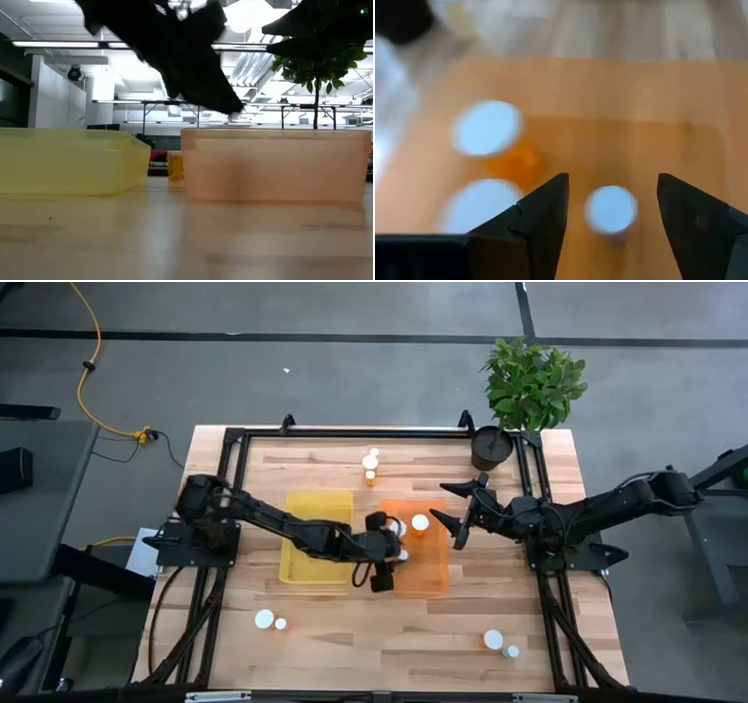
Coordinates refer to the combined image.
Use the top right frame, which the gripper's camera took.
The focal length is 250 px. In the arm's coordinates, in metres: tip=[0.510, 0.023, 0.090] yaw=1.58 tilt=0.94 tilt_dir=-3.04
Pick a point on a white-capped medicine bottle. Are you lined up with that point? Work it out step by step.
White-capped medicine bottle: pixel (611, 209)
Where the gripper would land if it went straight down: (621, 211)
Error right in the picture ≈ -0.005 m
Error up in the picture ≈ 0.002 m
Picture right, in the arm's axes = (cos(yaw), sin(yaw)) = (cos(1.58), sin(1.58)) = (-0.009, 1.000)
Picture up, in the arm's axes = (-sin(yaw), cos(yaw)) = (-1.000, -0.009)
Move = error right × picture right + error up × picture up = -0.005 × (-0.009, 1.000) + 0.002 × (-1.000, -0.009) = (-0.002, -0.005) m
New position = tip + move = (0.510, 0.023) + (-0.002, -0.005) = (0.508, 0.018) m
Distance to move = √((-0.002)² + (-0.005)²) = 0.005 m
Lined up (within 0.02 m)? 0.005 < 0.02, so yes
